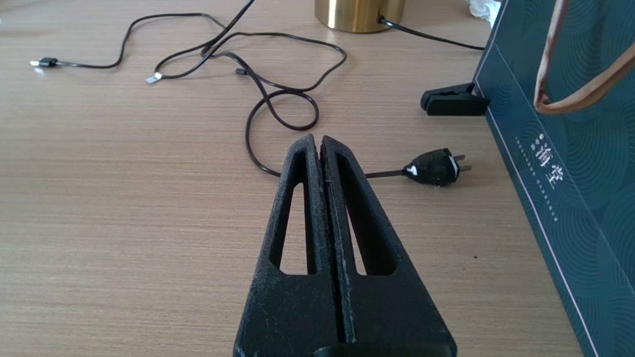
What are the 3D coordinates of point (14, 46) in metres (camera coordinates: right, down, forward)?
(-0.383, -0.167, 0.480)

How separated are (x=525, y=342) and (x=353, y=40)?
36.8cm

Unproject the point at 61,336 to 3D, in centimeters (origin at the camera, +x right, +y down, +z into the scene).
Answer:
(-16.7, 10.4, 25.6)

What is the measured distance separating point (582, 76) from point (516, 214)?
0.12 metres

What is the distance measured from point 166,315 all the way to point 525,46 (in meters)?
0.35

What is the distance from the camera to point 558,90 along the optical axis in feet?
0.98

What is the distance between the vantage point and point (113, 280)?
28.5cm

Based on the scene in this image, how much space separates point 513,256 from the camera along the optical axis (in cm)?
31.8

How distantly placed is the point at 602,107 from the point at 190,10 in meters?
0.49

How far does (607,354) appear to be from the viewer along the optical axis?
0.26 metres

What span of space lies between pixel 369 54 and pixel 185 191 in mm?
274

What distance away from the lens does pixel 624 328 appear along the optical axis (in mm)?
245

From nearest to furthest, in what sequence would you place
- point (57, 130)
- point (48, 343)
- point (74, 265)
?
point (48, 343) < point (74, 265) < point (57, 130)

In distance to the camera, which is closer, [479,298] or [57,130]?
[479,298]

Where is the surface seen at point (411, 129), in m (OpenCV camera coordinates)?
(0.090, -0.047, 0.401)

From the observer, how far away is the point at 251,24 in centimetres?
52.4

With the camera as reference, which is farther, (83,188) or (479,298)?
(83,188)

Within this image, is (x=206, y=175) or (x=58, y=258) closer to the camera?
(x=58, y=258)

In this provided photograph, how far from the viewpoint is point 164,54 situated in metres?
0.48

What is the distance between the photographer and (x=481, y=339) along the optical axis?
0.903 feet

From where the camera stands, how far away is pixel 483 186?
360 millimetres

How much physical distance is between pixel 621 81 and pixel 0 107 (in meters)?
0.54

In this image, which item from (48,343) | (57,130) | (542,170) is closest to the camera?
(48,343)
